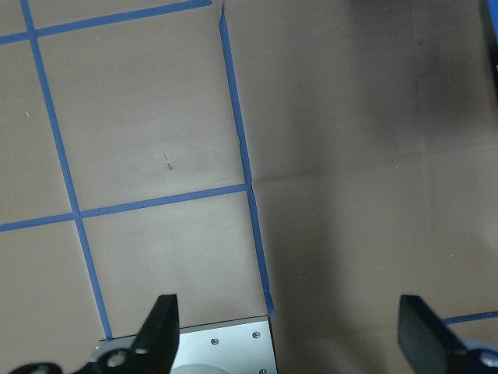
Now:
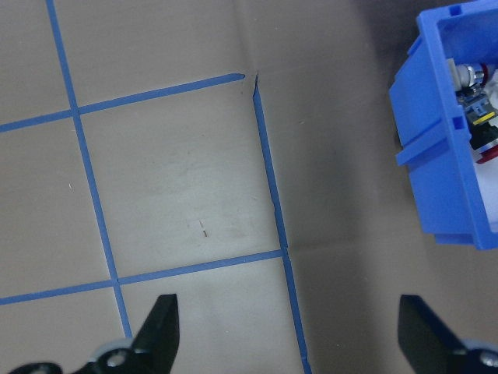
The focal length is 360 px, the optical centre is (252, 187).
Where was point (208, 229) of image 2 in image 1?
[172, 162]
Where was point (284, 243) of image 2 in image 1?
[248, 177]
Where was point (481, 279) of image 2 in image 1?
[436, 214]
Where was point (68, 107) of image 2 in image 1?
[25, 29]
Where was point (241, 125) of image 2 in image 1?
[207, 54]
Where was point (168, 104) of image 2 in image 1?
[131, 29]
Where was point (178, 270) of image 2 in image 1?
[142, 203]
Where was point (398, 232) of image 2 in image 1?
[360, 168]
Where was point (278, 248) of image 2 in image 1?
[242, 181]
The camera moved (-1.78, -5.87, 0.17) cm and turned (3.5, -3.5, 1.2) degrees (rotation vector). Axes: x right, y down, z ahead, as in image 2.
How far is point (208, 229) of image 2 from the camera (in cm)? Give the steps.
Same point in image 1: (172, 162)
Lens distortion: small
Corrected for the turn = (172, 162) rotated by (-3.5, 3.5, -1.2) degrees = (195, 186)
Disparity in y = 186 - 229 = -43 px
Pixels from centre = 186 - 187 = -1 px
Depth = (focal length * move down - pixels from centre * move ahead) / disparity = (360 * (-5.87) - (-1) * 0.17) / (-43) = (-2113.2 - (-0.17)) / (-43) = -2113.03 / (-43) = 49.1 cm
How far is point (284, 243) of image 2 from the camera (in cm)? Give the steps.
Same point in image 1: (248, 177)
Lens distortion: small
Corrected for the turn = (248, 177) rotated by (-3.5, 3.5, -1.2) degrees = (270, 199)
Disparity in y = 199 - 243 = -44 px
Pixels from centre = 199 - 187 = 12 px
Depth = (focal length * move down - pixels from centre * move ahead) / disparity = (360 * (-5.87) - 12 * 0.17) / (-44) = (-2113.2 - 2.04) / (-44) = -2115.24 / (-44) = 48.1 cm
